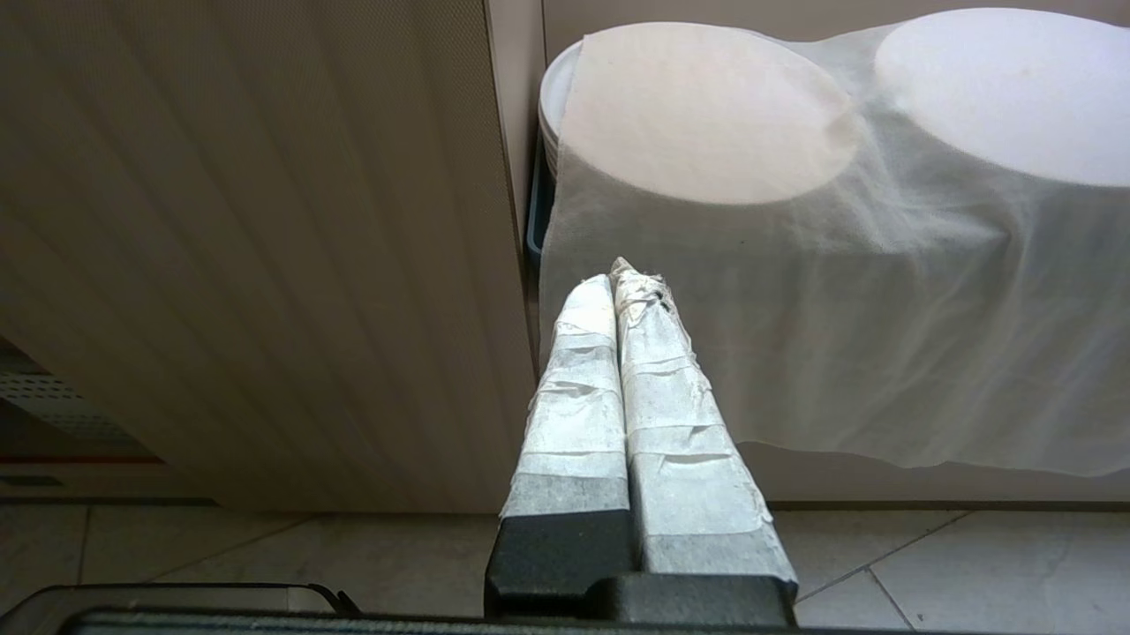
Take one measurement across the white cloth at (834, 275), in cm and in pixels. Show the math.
Actual span: about 38.2 cm
Opposite edges: (834, 37), (834, 451)
Span in pixels = 451 - 37 = 414 px
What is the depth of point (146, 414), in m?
0.529
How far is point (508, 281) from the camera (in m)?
0.383
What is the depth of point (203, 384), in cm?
48.8
